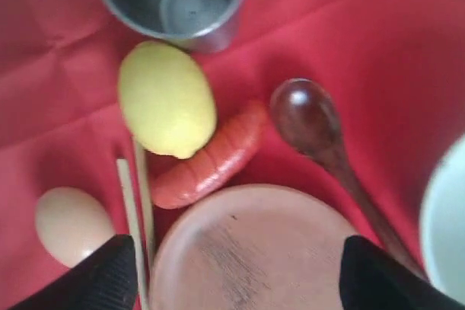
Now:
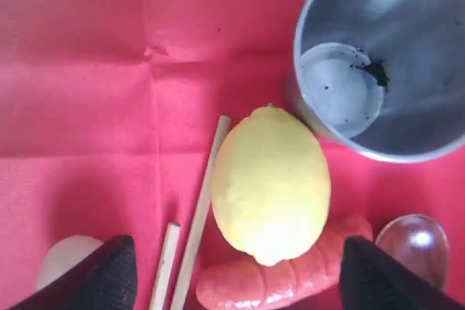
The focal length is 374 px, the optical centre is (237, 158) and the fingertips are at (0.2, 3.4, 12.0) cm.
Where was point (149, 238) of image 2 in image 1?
[107, 174]
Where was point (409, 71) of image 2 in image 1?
out of view
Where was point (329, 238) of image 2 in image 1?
[231, 123]
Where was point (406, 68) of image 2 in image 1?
out of view
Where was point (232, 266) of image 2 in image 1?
[169, 171]
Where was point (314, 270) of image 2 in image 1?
[224, 150]
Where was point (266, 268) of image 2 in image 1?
[191, 163]
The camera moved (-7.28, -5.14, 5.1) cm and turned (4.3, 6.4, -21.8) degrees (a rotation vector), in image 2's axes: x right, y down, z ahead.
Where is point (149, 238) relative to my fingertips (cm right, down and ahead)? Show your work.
Match in image 1: (107, 174)
Lens distortion: small
Without the rotation = (107, 174) rotated by (-4.3, -6.4, 21.8) degrees = (57, 143)
Shift in y = 143 − 238 = -95 px
Pixels from centre = 143 − 158 = -15 px
Depth = (focal length × move down − pixels from centre × move ahead) / shift = (374 × (-5.14) − (-15) × 5.1) / (-95) = (-1922.36 − (-76.5)) / (-95) = -1845.86 / (-95) = 19.4 cm
Right of the camera = (x − centre x) × depth / focal length = (149 − 237) × 19.4 / 374 = -4.6 cm
Down from the camera = (y − centre y) × depth / focal length = (238 − 158) × 19.4 / 374 = 4.1 cm
From the fingertips = (right, down, depth) − fingertips = (-4.6, 4.1, 19.4) − (0.2, 3.4, 12.0) = (-4.8, 0.7, 7.4) cm
Between the fingers? no
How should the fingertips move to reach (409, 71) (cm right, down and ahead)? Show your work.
Match in image 1: out of view, so can't triangulate
Depth by eye ≈ 18.5 cm
Right of the camera = (x − centre x) × depth / focal length = (409 − 237) × 18.5 / 374 = 8.5 cm
Down from the camera = (y − centre y) × depth / focal length = (71 − 158) × 18.5 / 374 = -4.3 cm
From the fingertips = (right, down, depth) − fingertips = (8.5, -4.3, 18.5) − (0.2, 3.4, 12.0) = (8.3, -7.7, 6.5) cm
Between the fingers? no
